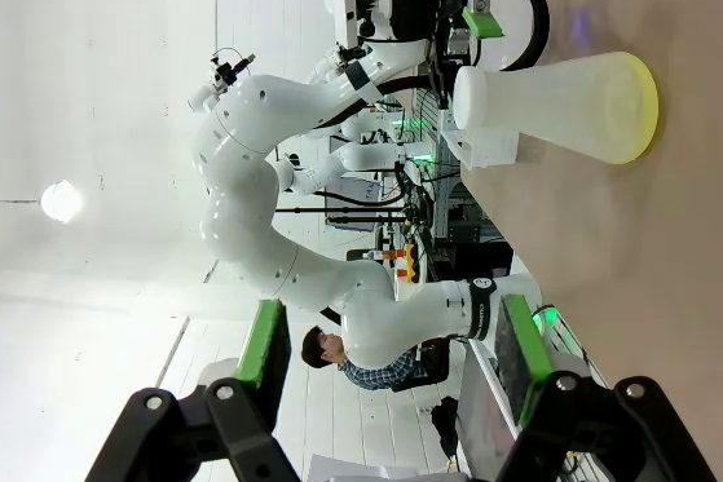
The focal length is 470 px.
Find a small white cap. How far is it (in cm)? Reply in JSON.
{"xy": [471, 82], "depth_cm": 35.2}
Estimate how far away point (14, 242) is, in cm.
418.1
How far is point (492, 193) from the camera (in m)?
0.799
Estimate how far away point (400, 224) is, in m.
2.535
